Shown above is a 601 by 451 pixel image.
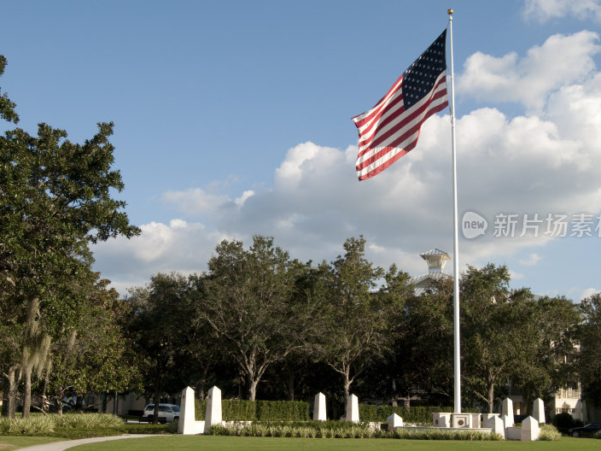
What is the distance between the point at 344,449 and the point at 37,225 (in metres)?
12.3

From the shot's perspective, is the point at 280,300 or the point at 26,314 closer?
the point at 26,314

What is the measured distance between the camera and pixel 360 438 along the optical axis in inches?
1115

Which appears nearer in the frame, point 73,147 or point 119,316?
point 73,147

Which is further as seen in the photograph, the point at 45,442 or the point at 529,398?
the point at 529,398

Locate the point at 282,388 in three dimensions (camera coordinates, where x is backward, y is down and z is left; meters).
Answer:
(-54.16, 13.80, 1.48)

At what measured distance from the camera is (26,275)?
20.4m

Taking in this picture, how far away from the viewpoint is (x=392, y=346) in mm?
48626

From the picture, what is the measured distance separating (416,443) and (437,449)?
12.5ft

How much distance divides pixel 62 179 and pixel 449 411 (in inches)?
1196

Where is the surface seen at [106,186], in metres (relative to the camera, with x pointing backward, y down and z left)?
(-23.28, -1.41, 7.05)

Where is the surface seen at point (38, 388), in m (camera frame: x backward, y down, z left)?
(-40.35, 10.22, 16.44)

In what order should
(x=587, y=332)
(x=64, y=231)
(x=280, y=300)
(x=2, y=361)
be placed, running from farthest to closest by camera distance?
(x=587, y=332)
(x=280, y=300)
(x=2, y=361)
(x=64, y=231)

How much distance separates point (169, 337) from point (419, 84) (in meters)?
28.1

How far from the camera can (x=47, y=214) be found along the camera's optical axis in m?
20.6

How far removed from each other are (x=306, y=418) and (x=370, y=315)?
8233 millimetres

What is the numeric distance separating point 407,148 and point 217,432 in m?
16.0

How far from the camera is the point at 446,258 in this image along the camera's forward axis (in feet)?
255

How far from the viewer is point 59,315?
20289mm

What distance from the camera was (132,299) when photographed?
153 feet

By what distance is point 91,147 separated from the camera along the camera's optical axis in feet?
77.2

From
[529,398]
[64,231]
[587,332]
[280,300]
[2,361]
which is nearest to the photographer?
[64,231]

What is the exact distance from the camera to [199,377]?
187 feet
